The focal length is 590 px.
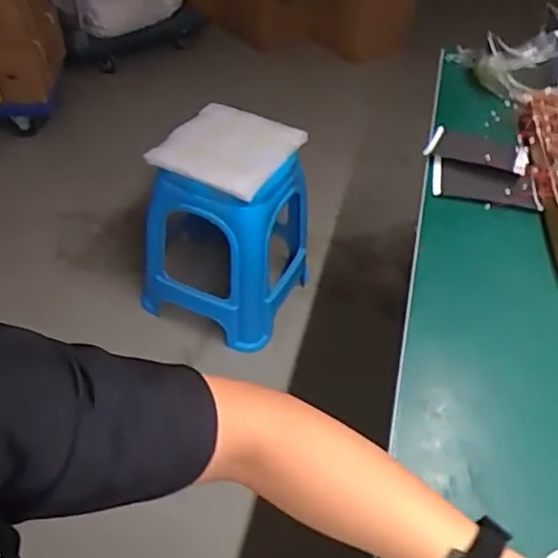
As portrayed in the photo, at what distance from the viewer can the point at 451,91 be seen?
104.1 centimetres

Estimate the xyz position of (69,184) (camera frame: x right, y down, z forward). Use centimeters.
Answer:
(-73.0, -32.8, 204.9)

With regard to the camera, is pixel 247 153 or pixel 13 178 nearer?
pixel 247 153

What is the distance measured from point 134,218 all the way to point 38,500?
5.309ft

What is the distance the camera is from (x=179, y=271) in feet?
5.55

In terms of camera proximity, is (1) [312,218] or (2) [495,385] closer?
(2) [495,385]

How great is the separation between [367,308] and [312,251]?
10.60 inches

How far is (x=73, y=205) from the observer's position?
6.508ft

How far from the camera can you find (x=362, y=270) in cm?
173.2

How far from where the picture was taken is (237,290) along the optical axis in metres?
1.46

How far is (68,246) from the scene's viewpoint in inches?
73.16

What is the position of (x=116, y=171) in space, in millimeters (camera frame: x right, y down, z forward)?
(-556, -368, 2012)

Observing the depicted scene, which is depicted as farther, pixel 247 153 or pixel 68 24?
pixel 68 24

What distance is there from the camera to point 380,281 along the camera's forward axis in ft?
5.54

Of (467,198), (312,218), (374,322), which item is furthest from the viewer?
(312,218)

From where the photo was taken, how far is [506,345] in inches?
25.10

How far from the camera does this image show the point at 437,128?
0.92 m

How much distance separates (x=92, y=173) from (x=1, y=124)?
451mm

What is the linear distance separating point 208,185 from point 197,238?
395mm

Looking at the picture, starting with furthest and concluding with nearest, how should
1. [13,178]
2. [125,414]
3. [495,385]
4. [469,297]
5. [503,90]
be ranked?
[13,178] > [503,90] > [469,297] > [495,385] > [125,414]

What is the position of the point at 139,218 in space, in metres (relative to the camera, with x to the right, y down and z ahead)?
(-0.445, -0.194, 1.878)

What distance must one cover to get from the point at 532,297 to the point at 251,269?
2.737ft

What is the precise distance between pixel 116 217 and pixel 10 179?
487 mm
